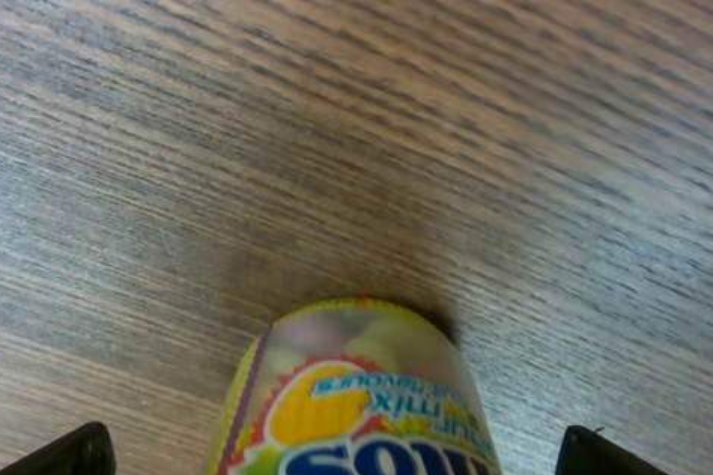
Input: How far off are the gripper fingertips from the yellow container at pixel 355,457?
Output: 26 millimeters
